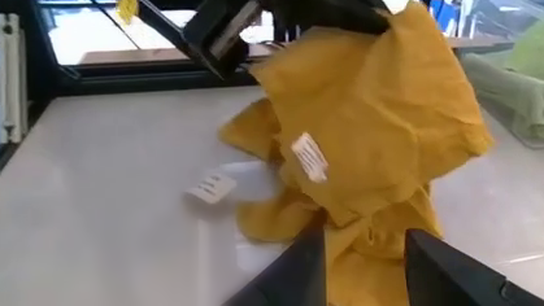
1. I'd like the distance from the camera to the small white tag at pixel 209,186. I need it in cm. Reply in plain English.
That's 42.4cm.
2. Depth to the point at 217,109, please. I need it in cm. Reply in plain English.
The camera is 57.3cm from the point at 217,109.
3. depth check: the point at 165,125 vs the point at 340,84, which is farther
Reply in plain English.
My answer is the point at 165,125.
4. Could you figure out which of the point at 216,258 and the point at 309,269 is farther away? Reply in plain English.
The point at 216,258 is more distant.
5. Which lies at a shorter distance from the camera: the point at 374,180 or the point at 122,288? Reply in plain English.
The point at 374,180 is closest.
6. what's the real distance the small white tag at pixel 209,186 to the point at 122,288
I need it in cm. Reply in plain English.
That's roughly 13.3cm.
